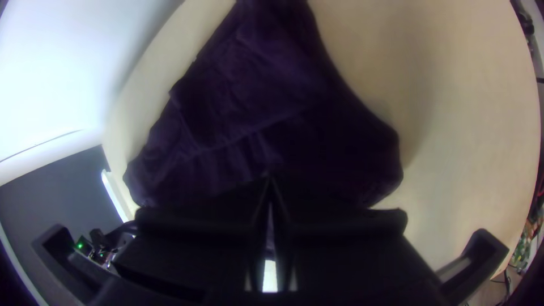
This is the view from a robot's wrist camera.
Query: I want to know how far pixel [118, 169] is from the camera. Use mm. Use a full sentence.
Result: The depth of pixel [118, 169] is 536 mm.
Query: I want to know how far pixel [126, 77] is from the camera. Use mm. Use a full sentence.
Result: The depth of pixel [126, 77] is 362 mm.
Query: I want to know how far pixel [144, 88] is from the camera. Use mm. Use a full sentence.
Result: The depth of pixel [144, 88] is 330 mm.
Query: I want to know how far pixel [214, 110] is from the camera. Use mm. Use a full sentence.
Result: The depth of pixel [214, 110] is 235 mm.
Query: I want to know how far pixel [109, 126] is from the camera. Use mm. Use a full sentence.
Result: The depth of pixel [109, 126] is 492 mm.
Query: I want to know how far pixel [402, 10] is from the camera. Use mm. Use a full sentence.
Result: The depth of pixel [402, 10] is 133 mm.
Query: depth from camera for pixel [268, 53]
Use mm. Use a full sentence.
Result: Looking through the camera, pixel [268, 53] is about 176 mm away.
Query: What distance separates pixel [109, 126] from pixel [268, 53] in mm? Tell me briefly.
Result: Straight-line distance, pixel [109, 126] to pixel [268, 53]: 642 mm.
